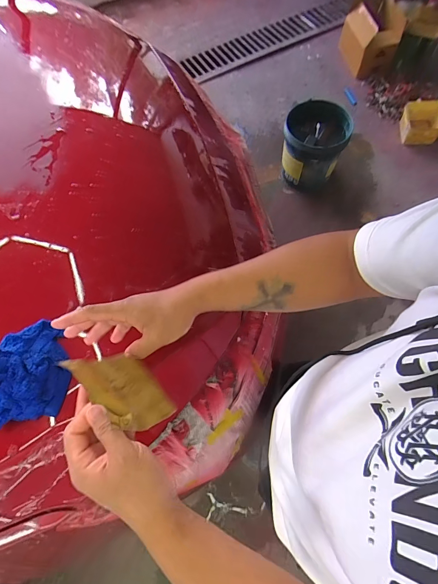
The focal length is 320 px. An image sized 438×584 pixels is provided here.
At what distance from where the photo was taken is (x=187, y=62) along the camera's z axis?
2.308 meters

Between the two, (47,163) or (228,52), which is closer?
(47,163)

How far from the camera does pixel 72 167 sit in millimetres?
675

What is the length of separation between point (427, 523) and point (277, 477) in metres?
0.388

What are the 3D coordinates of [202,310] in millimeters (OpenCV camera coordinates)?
(-23, 24, 439)

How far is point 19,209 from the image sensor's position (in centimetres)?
61.5

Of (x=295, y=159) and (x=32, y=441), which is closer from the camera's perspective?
(x=32, y=441)

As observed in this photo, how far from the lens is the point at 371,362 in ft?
1.093

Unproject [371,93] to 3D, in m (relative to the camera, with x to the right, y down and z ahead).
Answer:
(1.000, -1.304, 2.126)

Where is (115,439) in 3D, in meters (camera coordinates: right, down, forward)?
(-0.103, 0.147, 0.324)

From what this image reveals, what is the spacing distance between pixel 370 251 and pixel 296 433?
259 millimetres

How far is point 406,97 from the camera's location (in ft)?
6.839

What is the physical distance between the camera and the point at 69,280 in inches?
23.29

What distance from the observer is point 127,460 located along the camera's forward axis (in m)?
0.318

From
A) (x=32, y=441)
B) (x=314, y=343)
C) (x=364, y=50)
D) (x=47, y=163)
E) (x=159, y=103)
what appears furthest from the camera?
(x=364, y=50)

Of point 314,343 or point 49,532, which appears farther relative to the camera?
point 314,343

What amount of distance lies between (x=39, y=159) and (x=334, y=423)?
28.62 inches

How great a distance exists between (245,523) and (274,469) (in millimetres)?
837

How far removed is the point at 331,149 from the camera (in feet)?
4.946

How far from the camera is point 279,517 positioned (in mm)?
551

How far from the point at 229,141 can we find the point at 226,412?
791 mm

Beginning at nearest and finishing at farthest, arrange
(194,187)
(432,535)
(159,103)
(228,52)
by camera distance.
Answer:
(432,535), (194,187), (159,103), (228,52)

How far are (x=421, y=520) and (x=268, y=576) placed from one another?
19.3cm
